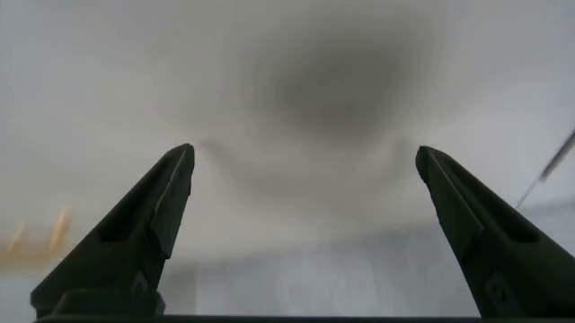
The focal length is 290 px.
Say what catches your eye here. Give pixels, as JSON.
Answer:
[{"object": "white cabinet door", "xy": [296, 81]}]

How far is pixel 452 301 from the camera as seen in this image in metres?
0.548
